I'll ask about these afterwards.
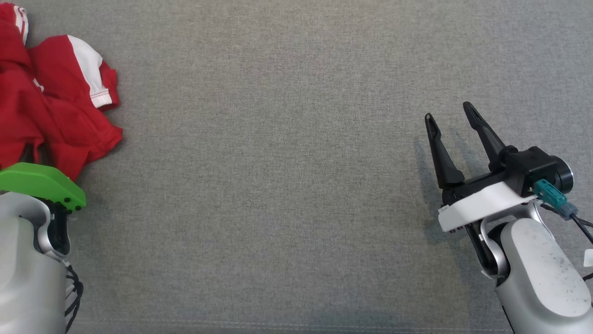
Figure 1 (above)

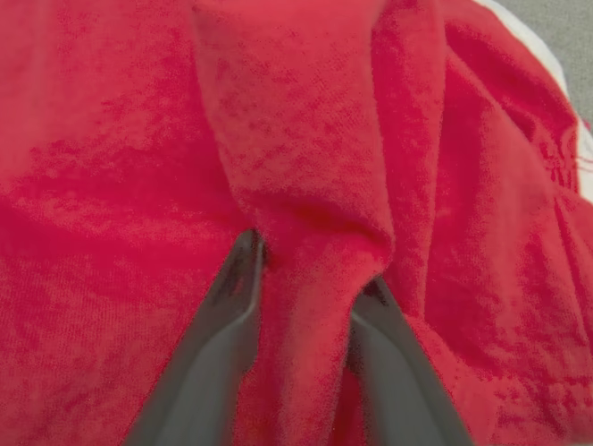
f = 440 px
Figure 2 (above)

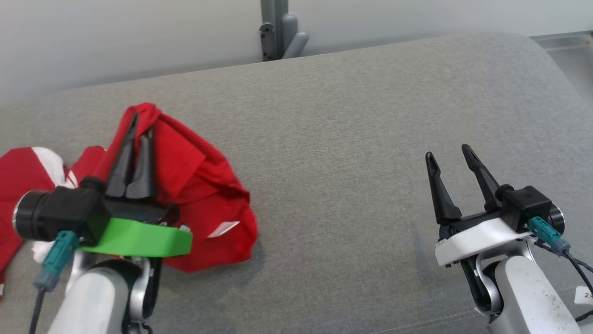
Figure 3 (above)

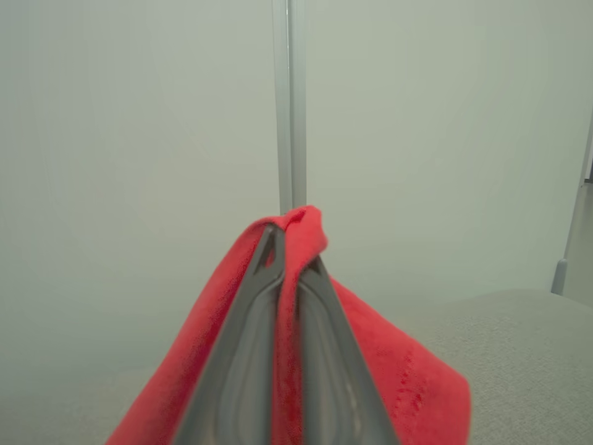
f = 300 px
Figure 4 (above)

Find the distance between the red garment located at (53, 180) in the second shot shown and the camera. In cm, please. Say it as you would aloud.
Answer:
ten centimetres
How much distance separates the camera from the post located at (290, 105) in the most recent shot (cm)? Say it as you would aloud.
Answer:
fifty-one centimetres
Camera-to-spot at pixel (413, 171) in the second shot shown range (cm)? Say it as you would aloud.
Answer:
ten centimetres
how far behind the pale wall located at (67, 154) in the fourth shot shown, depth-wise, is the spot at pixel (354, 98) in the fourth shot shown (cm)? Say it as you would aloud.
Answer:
twelve centimetres
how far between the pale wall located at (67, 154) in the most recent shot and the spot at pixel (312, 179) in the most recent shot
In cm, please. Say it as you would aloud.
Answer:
forty centimetres
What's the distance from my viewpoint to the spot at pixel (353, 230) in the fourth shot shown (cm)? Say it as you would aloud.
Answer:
sixty-two centimetres
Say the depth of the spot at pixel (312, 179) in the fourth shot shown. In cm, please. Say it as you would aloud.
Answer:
fifty-six centimetres
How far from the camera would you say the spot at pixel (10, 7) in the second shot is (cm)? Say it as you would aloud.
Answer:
eleven centimetres
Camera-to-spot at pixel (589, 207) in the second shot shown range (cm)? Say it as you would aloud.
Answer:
eleven centimetres
